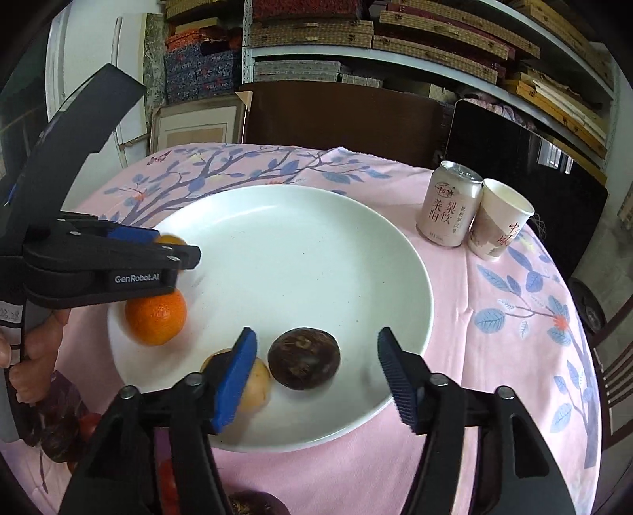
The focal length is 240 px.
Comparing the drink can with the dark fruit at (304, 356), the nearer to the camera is the dark fruit.
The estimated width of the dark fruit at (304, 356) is 41 millimeters.
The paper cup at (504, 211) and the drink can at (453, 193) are 62 millimeters apart.
